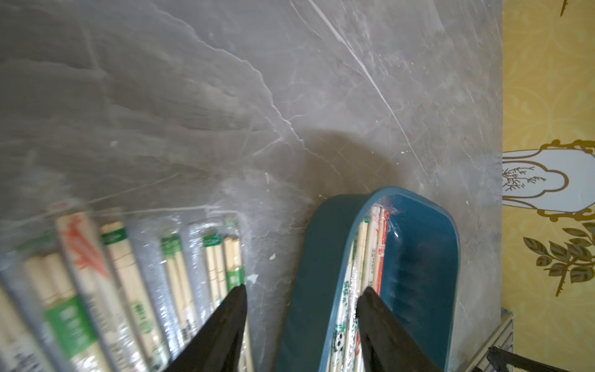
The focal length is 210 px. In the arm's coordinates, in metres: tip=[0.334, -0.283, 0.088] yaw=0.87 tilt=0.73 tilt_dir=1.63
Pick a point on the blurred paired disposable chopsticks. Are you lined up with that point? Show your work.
Blurred paired disposable chopsticks: at (129, 274)
Going straight down, the gripper lands at: (244, 252)
Gap right in the image ≈ -0.070 m
Gap up in the image ≈ 0.000 m
Image right, in the arm's axes = (cos(yaw), sin(yaw)) = (cos(0.87), sin(0.87)) = (0.645, 0.764)
Image up, in the arm's axes = (-sin(yaw), cos(yaw)) = (-0.764, 0.645)
Move = gap right × image right + gap up × image up = -0.070 × (0.645, 0.764) + 0.000 × (-0.764, 0.645) = (-0.045, -0.053) m
Target = tip + move = (0.334, -0.283) + (-0.045, -0.053) = (0.289, -0.336) m
Length of the move = √((-0.045)² + (-0.053)²) = 0.070 m
Lined up (within 0.02 m)? 0.070 ≥ 0.02, so no
